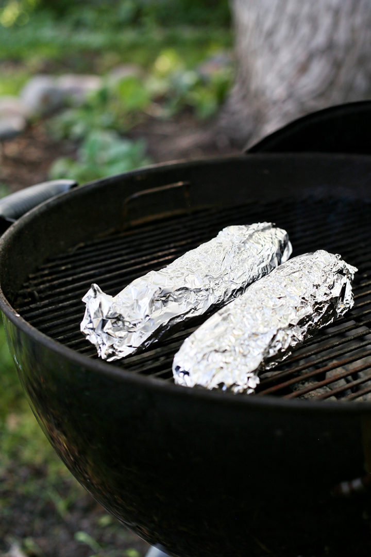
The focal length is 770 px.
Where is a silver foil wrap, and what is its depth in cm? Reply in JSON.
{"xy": [182, 289], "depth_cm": 78.4}
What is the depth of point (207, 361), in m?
0.734
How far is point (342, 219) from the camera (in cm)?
91.5
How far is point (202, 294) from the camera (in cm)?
79.1
